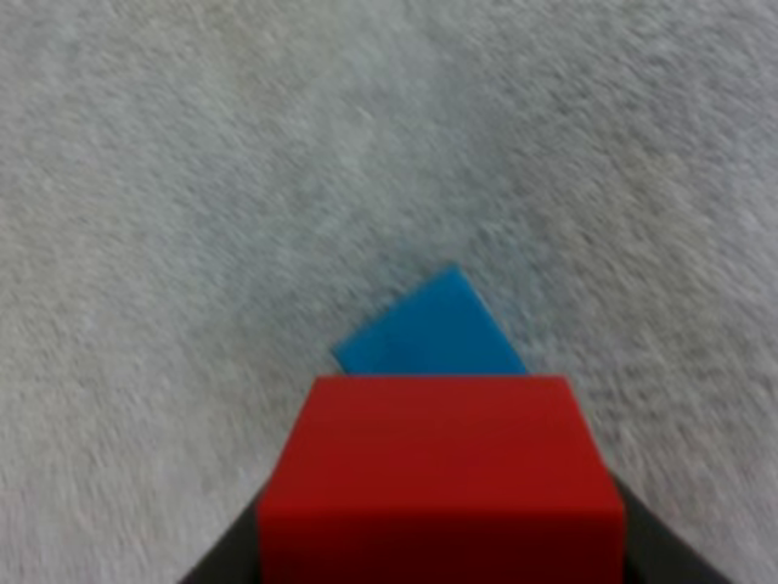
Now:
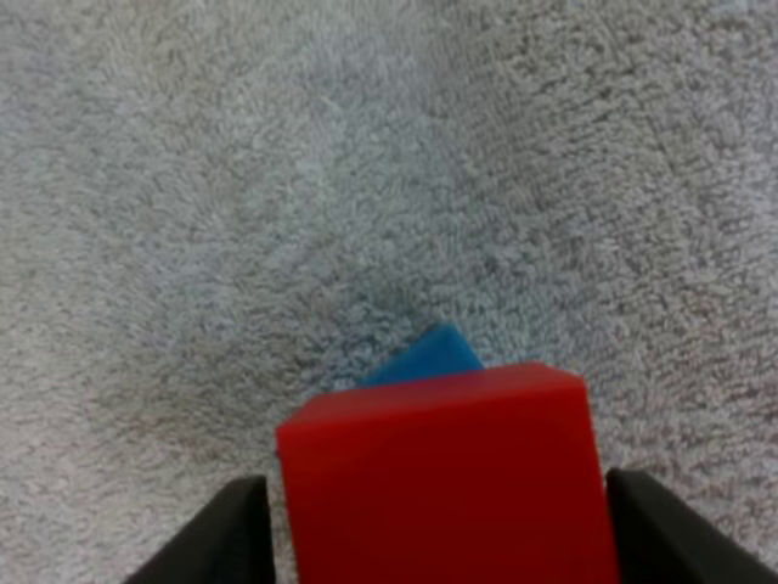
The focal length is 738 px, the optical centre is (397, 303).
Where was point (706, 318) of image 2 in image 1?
[643, 278]
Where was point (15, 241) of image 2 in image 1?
[131, 211]
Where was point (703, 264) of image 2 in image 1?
[641, 238]
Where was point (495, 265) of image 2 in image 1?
[486, 237]
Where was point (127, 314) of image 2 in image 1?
[212, 266]
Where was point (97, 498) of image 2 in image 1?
[185, 404]
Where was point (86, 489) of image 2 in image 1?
[178, 398]
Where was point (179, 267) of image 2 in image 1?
[252, 233]
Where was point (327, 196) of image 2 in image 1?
[362, 182]
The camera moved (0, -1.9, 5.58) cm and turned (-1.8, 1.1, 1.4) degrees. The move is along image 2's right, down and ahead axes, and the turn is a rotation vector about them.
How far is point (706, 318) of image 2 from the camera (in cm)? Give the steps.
Match in image 1: (643, 278)
Lens distortion: small
Corrected for the turn = (643, 278) rotated by (1.8, -1.1, -1.4) degrees = (627, 249)
Shift in x = 627 − 706 = -79 px
Pixels from centre = 627 − 397 = 230 px
Depth = (focal length × move right − pixels from centre × move ahead) ÷ shift = (738 × 0 − 230 × 5.58) ÷ (-79) = (0 − 1283.4) ÷ (-79) = -1283.4 ÷ (-79) = 16.2 cm
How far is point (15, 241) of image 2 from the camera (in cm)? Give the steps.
Match in image 1: (131, 211)
Lens distortion: small
Corrected for the turn = (131, 211) rotated by (1.8, -1.1, -1.4) degrees = (111, 193)
Shift in x = 111 − 15 = 96 px
Pixels from centre = 111 − 397 = -286 px
Depth = (focal length × move right − pixels from centre × move ahead) ÷ shift = (738 × 0 − (-286) × 5.58) ÷ 96 = (0 − (-1595.88)) ÷ 96 = 1595.88 ÷ 96 = 16.6 cm
